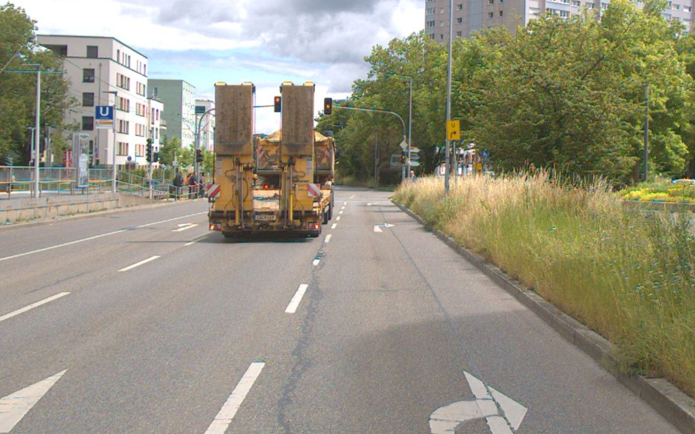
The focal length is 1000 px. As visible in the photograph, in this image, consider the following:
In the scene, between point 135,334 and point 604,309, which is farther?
point 135,334

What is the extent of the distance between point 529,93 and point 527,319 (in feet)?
67.1

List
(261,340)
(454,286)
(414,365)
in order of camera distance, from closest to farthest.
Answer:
(414,365) → (261,340) → (454,286)

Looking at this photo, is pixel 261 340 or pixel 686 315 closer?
pixel 686 315

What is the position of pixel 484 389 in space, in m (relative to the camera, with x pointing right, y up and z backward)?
(0.99, -1.19, -7.26)

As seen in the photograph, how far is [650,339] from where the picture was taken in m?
7.04

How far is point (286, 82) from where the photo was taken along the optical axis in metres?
22.7

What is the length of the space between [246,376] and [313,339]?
180 centimetres

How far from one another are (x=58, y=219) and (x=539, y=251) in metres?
24.0

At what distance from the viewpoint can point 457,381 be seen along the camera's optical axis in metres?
7.50

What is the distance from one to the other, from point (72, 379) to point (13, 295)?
234 inches

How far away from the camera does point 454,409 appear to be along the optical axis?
21.5 ft

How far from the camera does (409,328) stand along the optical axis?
10110 millimetres

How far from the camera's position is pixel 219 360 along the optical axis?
8.46 m

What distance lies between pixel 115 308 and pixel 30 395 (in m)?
4.77

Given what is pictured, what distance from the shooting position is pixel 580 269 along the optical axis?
35.3 ft

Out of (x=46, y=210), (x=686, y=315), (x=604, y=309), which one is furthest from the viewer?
(x=46, y=210)

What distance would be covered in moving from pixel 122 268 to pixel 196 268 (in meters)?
1.20

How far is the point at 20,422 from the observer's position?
6.41 m

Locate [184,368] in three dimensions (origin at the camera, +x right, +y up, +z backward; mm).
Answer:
(-1267, -1129, -7991)

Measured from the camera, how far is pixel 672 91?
58.9m

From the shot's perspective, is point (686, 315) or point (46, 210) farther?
point (46, 210)

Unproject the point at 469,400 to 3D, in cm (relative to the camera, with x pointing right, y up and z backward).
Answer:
(85, -122, -699)
